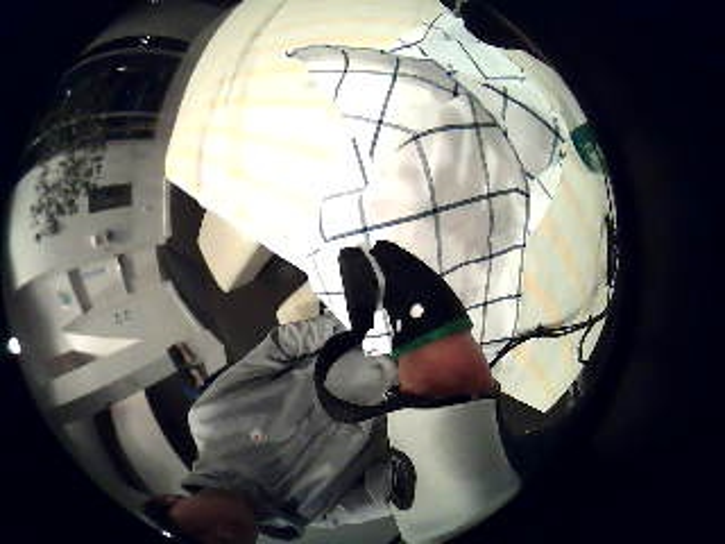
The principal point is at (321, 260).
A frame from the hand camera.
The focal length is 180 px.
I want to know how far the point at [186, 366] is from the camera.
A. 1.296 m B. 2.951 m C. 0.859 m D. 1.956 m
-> D
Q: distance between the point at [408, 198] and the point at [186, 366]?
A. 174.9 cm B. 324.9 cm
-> B
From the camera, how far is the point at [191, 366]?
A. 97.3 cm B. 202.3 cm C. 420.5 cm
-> B
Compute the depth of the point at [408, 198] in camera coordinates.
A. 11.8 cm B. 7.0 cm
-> A
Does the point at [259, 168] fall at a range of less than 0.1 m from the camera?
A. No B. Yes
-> A
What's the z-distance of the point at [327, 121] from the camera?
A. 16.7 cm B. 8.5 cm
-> A
